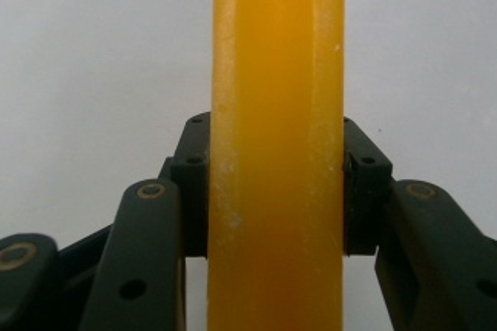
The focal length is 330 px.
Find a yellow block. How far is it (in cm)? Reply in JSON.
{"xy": [275, 158], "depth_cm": 7.6}
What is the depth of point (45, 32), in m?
0.17
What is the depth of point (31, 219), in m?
0.16
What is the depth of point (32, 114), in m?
0.16
